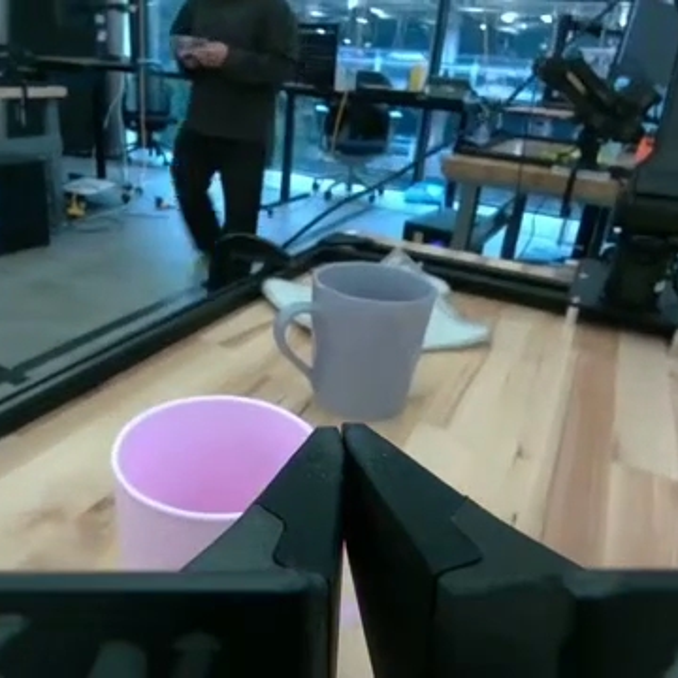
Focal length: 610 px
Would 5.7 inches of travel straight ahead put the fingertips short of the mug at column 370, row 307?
yes
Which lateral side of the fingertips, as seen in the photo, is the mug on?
right
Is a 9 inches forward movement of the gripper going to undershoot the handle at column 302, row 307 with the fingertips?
yes
